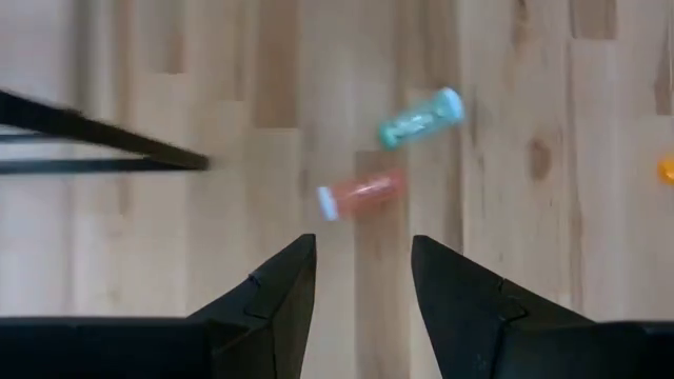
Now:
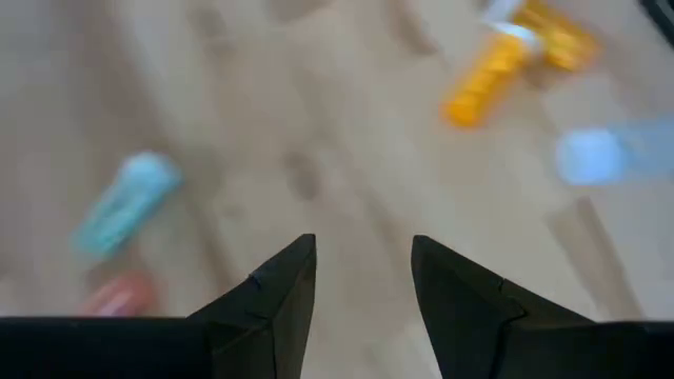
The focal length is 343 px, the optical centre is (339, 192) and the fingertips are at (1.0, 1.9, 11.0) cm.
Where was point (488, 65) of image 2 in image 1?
out of view
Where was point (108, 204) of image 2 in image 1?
[410, 112]
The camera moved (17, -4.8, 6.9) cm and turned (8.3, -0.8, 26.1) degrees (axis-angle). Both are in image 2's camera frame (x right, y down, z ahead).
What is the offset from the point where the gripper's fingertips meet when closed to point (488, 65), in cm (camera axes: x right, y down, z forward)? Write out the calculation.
Match in image 1: out of view, so can't triangulate
Estimated depth: about 20.7 cm
Right of the camera = (x - centre x) * depth / focal length = (488 - 339) * 20.7 / 343 = 9.0 cm
Down from the camera = (y - centre y) * depth / focal length = (65 - 192) * 20.7 / 343 = -7.7 cm
From the fingertips = (right, down, depth) - fingertips = (9.0, -7.7, 20.7) - (1.0, 1.9, 11.0) = (8.0, -9.6, 9.7) cm
Between the fingers? no
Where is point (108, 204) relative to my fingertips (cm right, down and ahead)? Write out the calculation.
Match in image 1: (410, 112)
Lens distortion: small
Without the rotation = (410, 112) rotated by (-8.3, 0.8, -26.1) degrees = (382, 138)
Parallax in x = 382 - 108 = 274 px
Pixels from centre = 382 - 339 = 43 px
Depth = (focal length * move right - pixels from centre * move ahead) / parallax = (343 * 17 - 43 * 6.9) / 274 = (5831 - 296.7) / 274 = 5534.3 / 274 = 20.2 cm
Right of the camera: about -13.8 cm
Down from the camera: about 0.7 cm
From the fingertips = (right, down, depth) - fingertips = (-13.8, 0.7, 20.2) - (1.0, 1.9, 11.0) = (-14.8, -1.2, 9.2) cm
Between the fingers? no
